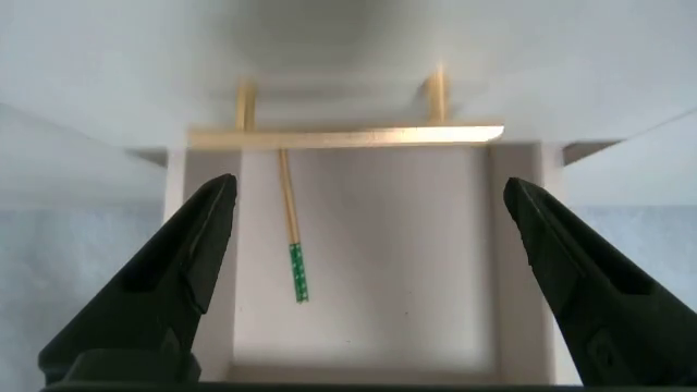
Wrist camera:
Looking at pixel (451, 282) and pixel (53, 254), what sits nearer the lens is pixel (451, 282).
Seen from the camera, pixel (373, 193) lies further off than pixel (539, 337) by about 14cm.
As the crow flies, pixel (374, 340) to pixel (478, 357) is 12cm.
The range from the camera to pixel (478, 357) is 40cm.
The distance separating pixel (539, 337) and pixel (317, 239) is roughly 25cm.
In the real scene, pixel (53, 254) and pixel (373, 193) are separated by 84cm, point to point.
